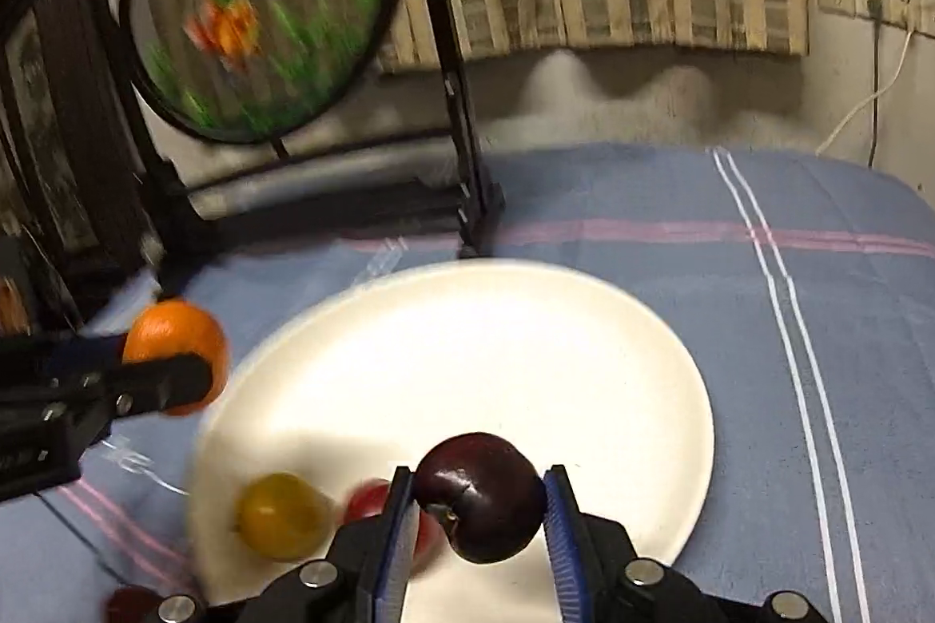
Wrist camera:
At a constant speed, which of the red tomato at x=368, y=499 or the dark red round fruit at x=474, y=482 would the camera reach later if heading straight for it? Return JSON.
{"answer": "the red tomato"}
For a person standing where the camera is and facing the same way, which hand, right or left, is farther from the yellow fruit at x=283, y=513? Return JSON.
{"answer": "right"}
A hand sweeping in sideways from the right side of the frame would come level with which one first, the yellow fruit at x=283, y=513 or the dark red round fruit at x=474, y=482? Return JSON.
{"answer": "the dark red round fruit"}
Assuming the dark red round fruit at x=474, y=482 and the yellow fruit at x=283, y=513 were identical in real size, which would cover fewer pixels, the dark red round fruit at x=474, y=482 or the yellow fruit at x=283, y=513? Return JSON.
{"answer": "the yellow fruit"}
